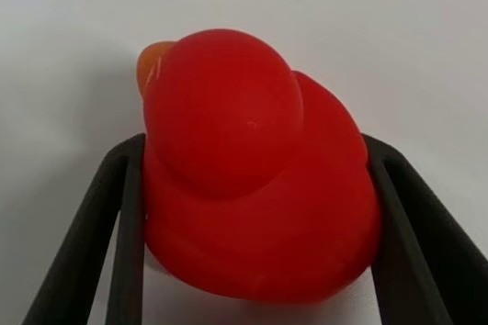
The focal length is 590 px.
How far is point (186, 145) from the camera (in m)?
0.09
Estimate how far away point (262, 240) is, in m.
0.10
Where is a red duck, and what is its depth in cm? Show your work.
Position in the image: (262, 206)
Opposite edges: (144, 172), (366, 160)
Span in the image = √((366 − 144)² + (172 − 160)²) = 222 px
True span ≈ 3.9 cm
Distance from the camera = focal length × true span ÷ span in the image = 590 × 3.9 ÷ 222 = 10.4 cm
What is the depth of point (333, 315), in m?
0.12
